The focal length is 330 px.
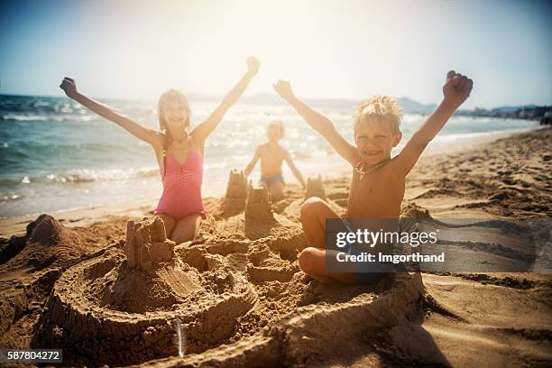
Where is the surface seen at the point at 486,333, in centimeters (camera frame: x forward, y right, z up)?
(197, 125, -89)

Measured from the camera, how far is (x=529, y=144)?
37.0 ft

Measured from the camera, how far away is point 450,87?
2.28m

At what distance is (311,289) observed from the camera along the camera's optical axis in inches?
94.3

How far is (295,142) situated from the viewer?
19.2 metres

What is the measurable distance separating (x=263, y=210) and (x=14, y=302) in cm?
243

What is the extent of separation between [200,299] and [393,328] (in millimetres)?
1232

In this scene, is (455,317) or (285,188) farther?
(285,188)

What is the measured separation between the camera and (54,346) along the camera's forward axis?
2.09 metres

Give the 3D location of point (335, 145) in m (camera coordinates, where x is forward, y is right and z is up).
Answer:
(2.81, 0.50, 0.32)

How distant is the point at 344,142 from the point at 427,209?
2116 mm

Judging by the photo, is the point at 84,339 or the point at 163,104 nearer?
the point at 84,339

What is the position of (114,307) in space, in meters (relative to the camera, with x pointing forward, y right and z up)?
(2.20, -1.07, -0.81)

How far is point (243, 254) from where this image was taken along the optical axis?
3.07 metres

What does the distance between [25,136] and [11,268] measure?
1453 centimetres

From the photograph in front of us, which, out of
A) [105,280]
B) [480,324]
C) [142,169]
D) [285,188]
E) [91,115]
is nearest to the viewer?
[480,324]

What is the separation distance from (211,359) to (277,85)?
2.28 m

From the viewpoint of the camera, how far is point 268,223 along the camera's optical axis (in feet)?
12.9

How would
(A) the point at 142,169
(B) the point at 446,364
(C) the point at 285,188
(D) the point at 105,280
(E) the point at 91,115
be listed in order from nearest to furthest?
(B) the point at 446,364 → (D) the point at 105,280 → (C) the point at 285,188 → (A) the point at 142,169 → (E) the point at 91,115

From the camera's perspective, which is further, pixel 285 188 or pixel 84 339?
pixel 285 188

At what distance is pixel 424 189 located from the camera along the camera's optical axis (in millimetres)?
5961

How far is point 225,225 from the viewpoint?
4.09 m

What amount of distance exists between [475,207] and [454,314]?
279 cm
